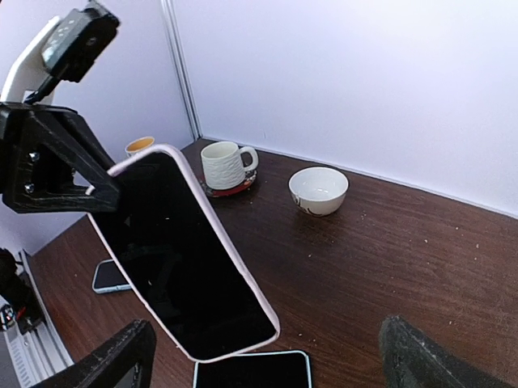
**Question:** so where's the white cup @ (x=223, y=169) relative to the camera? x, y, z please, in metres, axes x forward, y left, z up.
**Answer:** (0.624, 0.090, 0.052)

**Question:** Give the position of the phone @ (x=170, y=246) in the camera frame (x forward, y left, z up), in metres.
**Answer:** (0.159, 0.057, -0.033)

